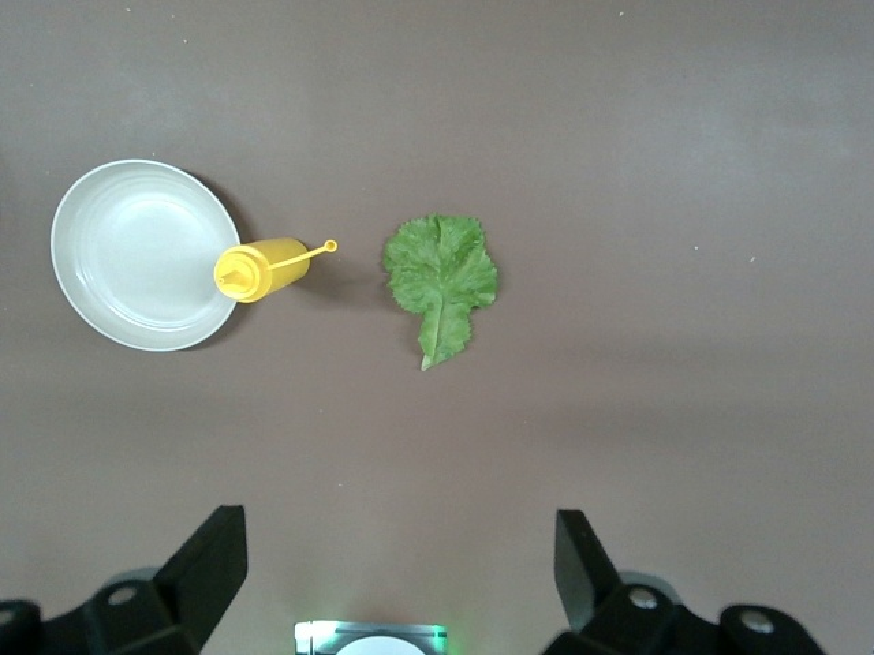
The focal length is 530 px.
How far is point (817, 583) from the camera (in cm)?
66.5
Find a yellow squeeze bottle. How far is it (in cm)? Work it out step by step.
Position in the image: (256, 269)
Endpoints: (264, 240), (286, 284)
Span in pixels = sqrt((286 - 264)^2 + (284 - 240)^2) = 49 px
True span ≈ 4.2 cm
Distance = focal length * true span / span in pixels = 530 * 4.2 / 49 = 45.4 cm
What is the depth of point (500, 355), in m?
0.597
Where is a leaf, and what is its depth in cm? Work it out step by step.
Position in the image: (441, 269)
Endpoints: (420, 219), (468, 339)
Span in pixels = sqrt((468 - 420)^2 + (339 - 219)^2) = 129 px
True span ≈ 13.9 cm
Distance = focal length * true span / span in pixels = 530 * 13.9 / 129 = 57.1 cm
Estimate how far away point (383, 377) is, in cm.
60.2
